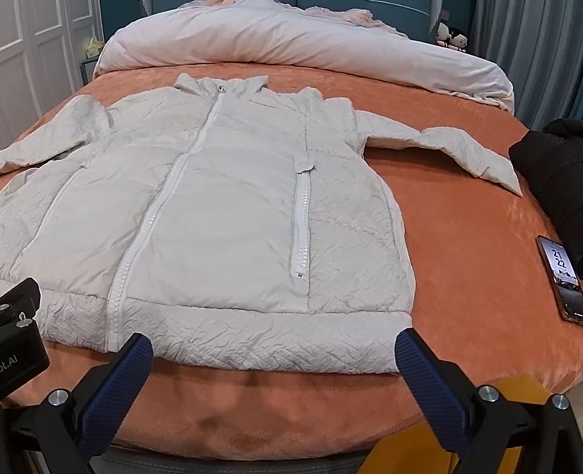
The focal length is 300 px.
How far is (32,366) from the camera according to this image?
0.270ft

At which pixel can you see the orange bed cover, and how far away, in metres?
(466,241), 0.447 metres

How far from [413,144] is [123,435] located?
675mm

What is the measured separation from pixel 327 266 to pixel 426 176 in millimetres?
391

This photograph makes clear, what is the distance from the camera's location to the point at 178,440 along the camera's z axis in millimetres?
209

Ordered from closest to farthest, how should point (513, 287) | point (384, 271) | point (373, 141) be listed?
point (384, 271)
point (513, 287)
point (373, 141)

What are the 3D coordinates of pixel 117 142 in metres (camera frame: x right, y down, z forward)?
(-0.309, -0.174, 0.448)

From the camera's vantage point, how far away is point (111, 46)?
87.1 centimetres

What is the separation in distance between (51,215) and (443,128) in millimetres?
816

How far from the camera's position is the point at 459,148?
598mm

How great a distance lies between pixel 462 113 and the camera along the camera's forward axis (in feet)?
2.795

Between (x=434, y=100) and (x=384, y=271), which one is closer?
(x=384, y=271)

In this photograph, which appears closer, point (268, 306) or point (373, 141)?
point (268, 306)

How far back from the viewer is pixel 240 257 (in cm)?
29.0

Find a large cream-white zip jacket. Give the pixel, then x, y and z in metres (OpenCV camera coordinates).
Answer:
[194, 226], at (-0.102, -0.011, 0.303)

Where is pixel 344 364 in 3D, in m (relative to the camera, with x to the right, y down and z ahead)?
(0.049, 0.115, 0.249)

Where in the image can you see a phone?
(563, 277)

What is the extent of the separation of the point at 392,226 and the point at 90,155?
18.61 inches

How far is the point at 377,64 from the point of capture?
0.908 meters

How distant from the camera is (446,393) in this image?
0.240ft

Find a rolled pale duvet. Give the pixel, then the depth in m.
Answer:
(300,44), 0.884 m
